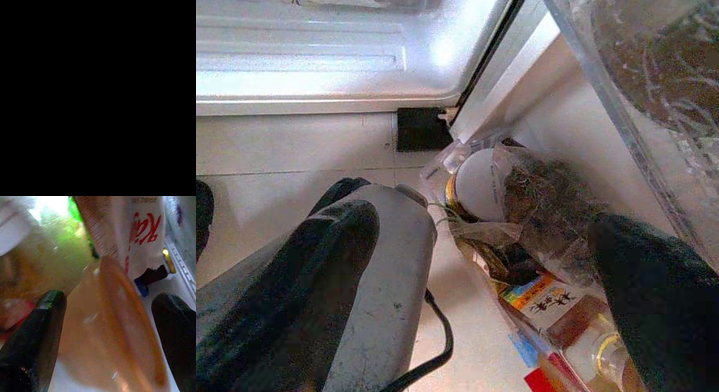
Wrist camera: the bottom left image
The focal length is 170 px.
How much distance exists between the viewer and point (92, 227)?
0.263m

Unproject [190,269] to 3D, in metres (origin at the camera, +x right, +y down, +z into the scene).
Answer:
(0.238, -0.062, 0.427)

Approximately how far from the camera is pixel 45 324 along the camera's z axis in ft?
0.216

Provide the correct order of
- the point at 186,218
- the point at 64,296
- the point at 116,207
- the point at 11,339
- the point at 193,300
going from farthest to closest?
the point at 193,300, the point at 186,218, the point at 116,207, the point at 64,296, the point at 11,339

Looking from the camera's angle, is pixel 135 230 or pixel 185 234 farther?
pixel 185 234

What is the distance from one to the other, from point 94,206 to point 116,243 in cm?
6.3

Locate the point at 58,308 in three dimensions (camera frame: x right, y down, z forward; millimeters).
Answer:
(-20, 7, 82)

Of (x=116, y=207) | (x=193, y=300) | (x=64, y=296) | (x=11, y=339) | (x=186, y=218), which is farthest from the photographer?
(x=193, y=300)

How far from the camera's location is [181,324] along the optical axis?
0.069 m

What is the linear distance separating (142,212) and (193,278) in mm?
265

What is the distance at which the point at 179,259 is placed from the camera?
471 millimetres

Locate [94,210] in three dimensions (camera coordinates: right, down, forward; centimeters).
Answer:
(-0.5, -12.4, 24.6)

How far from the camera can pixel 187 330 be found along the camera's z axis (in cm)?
6.6

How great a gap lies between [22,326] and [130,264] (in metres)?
0.240

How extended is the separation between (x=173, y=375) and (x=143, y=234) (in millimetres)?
253

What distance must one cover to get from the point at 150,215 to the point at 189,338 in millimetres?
254

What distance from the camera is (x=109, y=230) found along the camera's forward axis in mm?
252

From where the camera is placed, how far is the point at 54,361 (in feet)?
0.250

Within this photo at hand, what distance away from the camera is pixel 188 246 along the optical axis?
1.208 ft

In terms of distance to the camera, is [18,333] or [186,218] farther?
[186,218]

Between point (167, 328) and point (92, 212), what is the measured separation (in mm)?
221

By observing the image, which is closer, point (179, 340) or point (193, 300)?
point (179, 340)

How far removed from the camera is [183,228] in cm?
34.5
